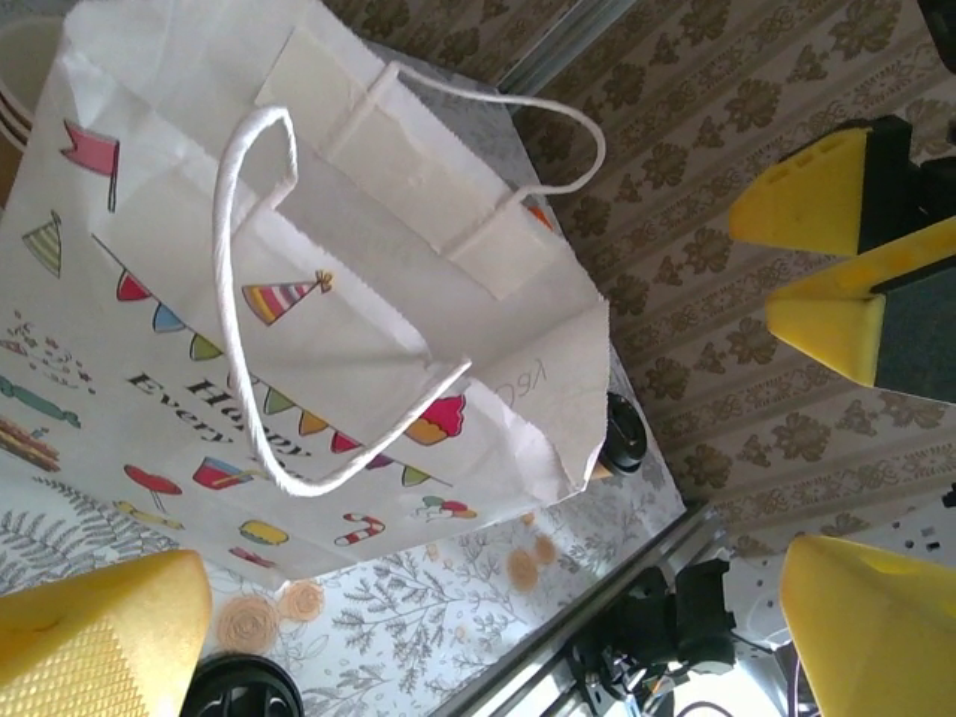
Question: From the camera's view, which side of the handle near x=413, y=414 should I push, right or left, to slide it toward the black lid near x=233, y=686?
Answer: Right.

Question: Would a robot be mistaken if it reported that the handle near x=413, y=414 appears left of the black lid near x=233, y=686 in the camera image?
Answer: Yes.

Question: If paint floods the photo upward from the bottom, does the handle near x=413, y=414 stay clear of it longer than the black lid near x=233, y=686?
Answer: Yes.

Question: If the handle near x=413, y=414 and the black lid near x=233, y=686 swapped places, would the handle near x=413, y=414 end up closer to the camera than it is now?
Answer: No.

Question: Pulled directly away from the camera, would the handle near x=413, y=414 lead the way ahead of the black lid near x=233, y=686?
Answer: No.

